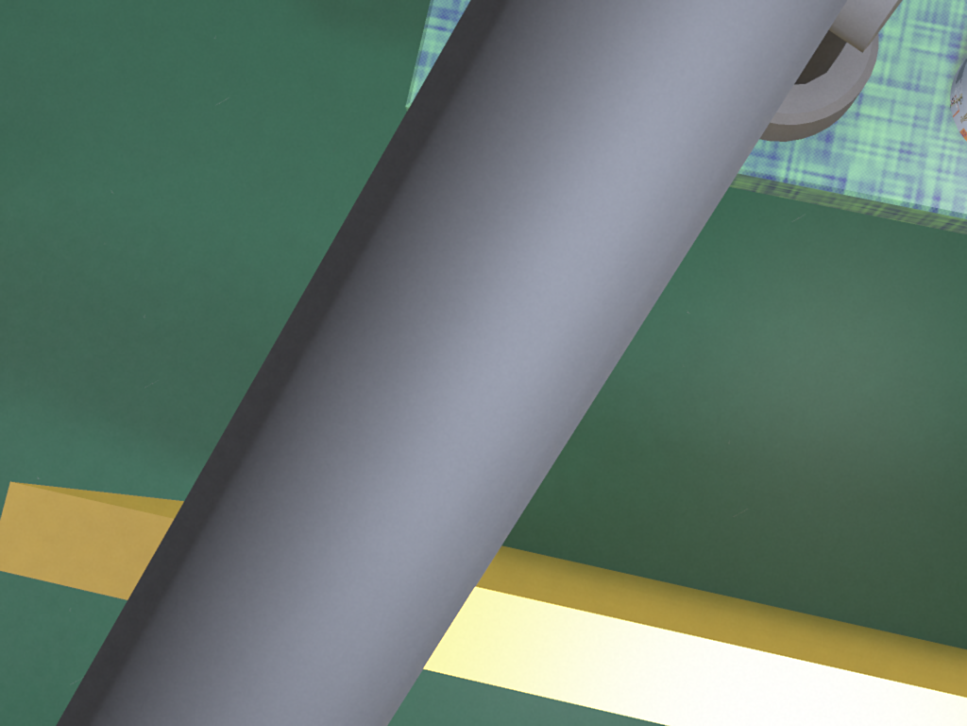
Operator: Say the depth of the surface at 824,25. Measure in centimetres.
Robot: 20.0
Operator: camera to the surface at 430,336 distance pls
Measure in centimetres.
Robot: 19.5
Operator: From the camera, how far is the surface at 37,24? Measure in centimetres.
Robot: 143.0
